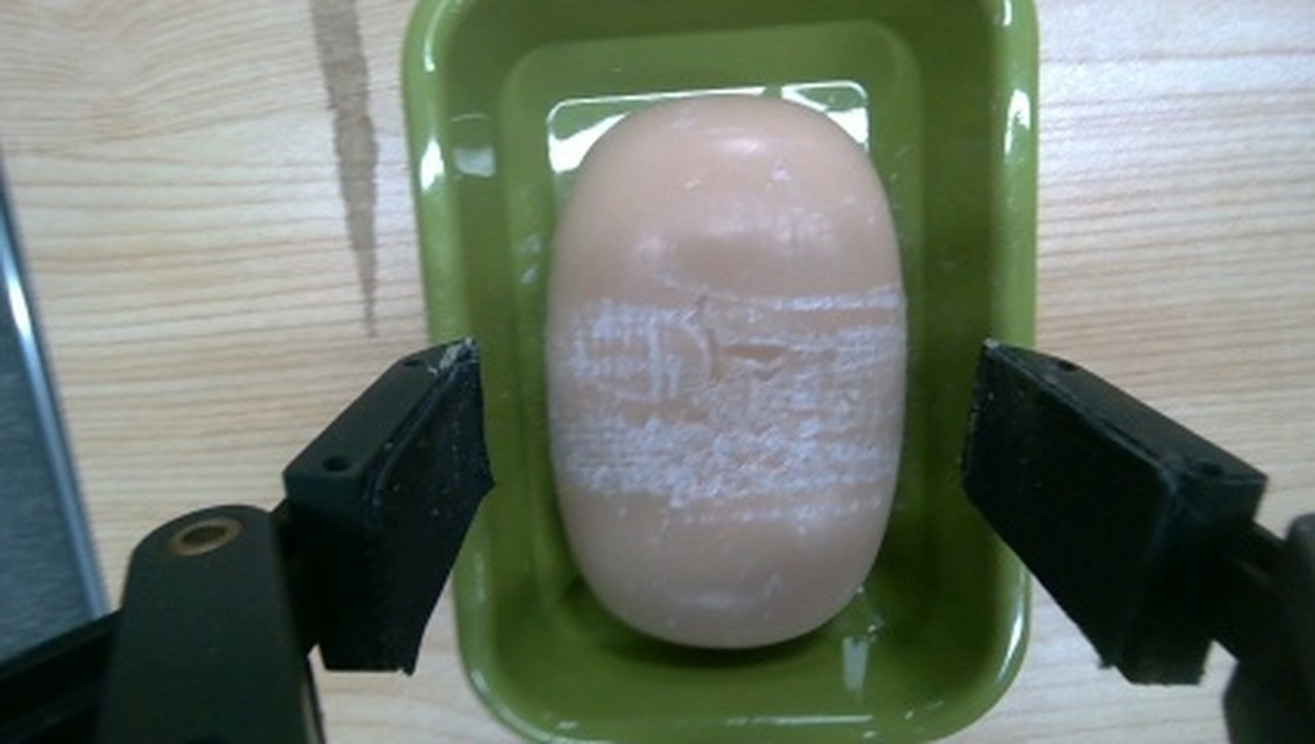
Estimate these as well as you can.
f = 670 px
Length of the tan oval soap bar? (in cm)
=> I'd say 7.1 cm.
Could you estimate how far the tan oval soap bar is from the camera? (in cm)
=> I'd say 7.9 cm.
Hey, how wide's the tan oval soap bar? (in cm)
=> 4.4 cm
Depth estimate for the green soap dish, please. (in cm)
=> The camera is 11.7 cm from the green soap dish.
